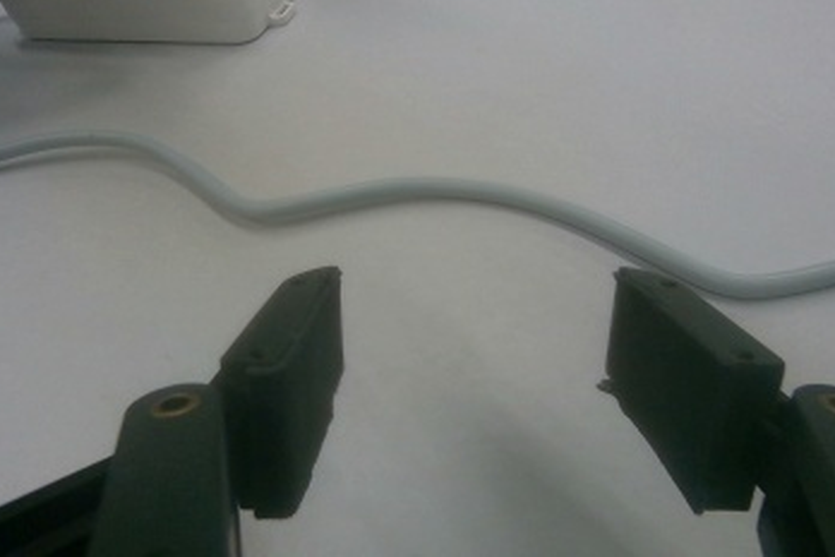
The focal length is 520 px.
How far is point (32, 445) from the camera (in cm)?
15.1
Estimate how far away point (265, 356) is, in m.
0.071
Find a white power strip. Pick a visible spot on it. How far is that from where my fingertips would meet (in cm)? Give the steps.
Where the fingertips would meet: pixel (472, 299), depth ≈ 11.2 cm
White power strip: pixel (171, 10), depth ≈ 29.3 cm
Forward = object depth − fingertip depth = 29.3 − 11.2 = 18.1 cm
Right of the fingertips ≈ -15.6 cm
Down from the fingertips ≈ -15.2 cm
Total distance = √(forward² + right² + down²) = √(18.1² + (-15.6)² + (-15.2)²) = 28.3 cm
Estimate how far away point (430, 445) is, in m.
0.142
